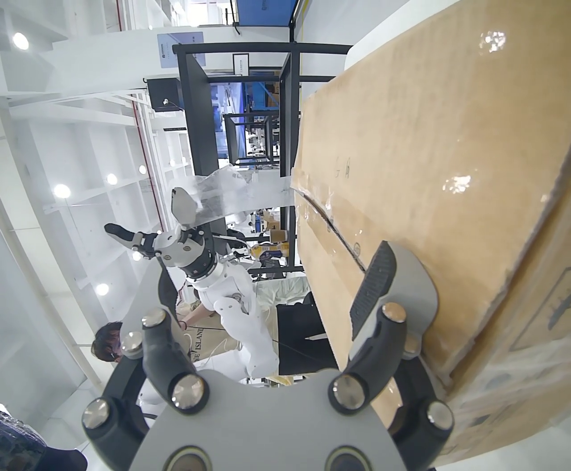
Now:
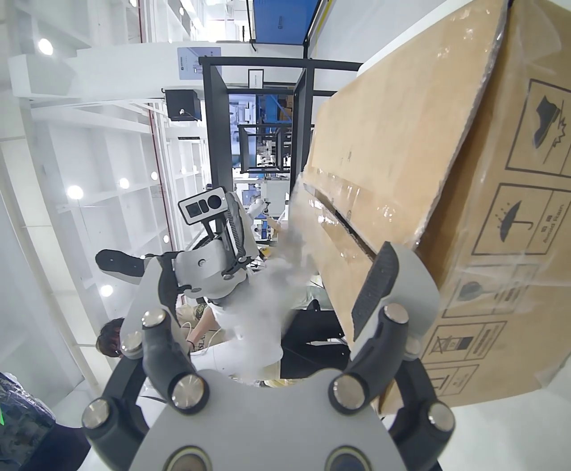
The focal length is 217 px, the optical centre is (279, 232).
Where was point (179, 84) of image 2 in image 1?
[162, 73]
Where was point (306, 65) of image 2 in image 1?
[291, 50]
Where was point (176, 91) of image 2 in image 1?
[158, 80]
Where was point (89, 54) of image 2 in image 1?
[66, 46]
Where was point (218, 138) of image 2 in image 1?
[200, 131]
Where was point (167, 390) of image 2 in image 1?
on the gripper
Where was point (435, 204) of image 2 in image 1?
moved
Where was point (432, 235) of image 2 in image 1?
moved
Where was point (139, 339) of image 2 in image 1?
on the gripper
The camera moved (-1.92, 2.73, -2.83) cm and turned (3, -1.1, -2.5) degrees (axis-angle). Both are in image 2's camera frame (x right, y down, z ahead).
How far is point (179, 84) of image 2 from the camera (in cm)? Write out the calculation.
Same point in image 1: (162, 73)
Lens distortion: too large to triangulate
Estimated depth: about 303.9 cm
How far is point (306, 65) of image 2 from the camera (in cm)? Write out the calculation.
Same point in image 1: (291, 50)
Lens distortion: too large to triangulate
Estimated depth: about 68.3 cm
